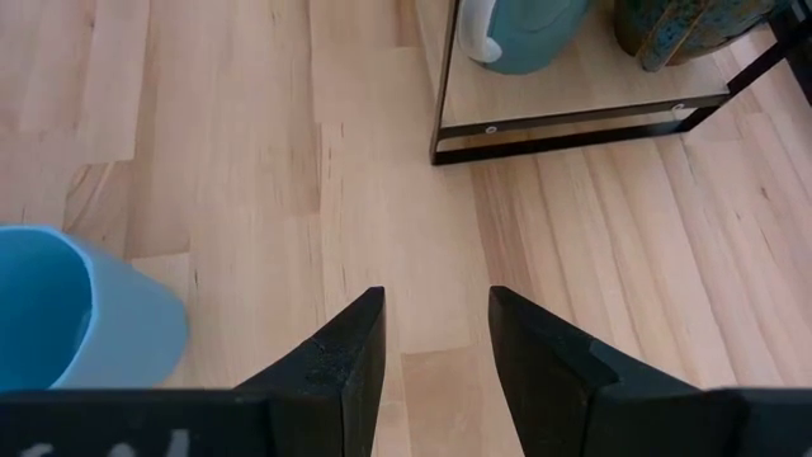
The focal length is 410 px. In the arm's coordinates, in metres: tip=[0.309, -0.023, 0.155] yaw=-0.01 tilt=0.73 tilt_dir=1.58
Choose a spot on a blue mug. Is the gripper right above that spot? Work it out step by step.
Blue mug: at (94, 330)
Where the gripper would land: (424, 354)
Error right in the picture: about -0.146 m
Error up in the picture: about 0.002 m
Picture right, in the arm's axes = (cos(yaw), sin(yaw)) = (cos(-0.01), sin(-0.01)) = (1.000, -0.010)
Picture up, in the arm's axes = (-sin(yaw), cos(yaw)) = (0.010, 1.000)
Move = error right * picture right + error up * picture up = -0.146 * (1.000, -0.010) + 0.002 * (0.010, 1.000) = (-0.146, 0.003) m
New position = tip + move = (0.309, -0.023) + (-0.146, 0.003) = (0.163, -0.020) m
Length of the move = sqrt((-0.146)^2 + 0.003^2) = 0.146 m
Lined up (within 0.02 m)? 0.146 >= 0.02, so no
